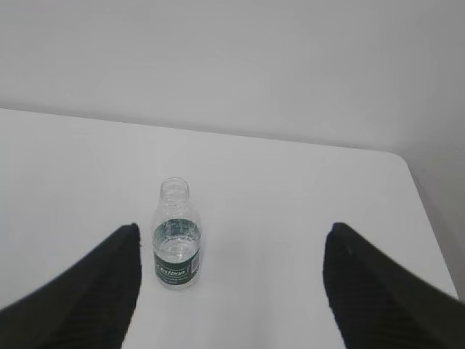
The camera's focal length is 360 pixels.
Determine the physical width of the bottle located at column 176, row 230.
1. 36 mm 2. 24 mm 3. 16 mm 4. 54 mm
4
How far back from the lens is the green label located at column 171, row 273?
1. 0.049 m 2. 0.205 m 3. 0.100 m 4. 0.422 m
4
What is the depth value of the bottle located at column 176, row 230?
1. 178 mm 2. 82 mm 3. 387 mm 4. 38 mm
3
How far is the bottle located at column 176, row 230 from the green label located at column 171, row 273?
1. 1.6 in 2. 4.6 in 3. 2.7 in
3
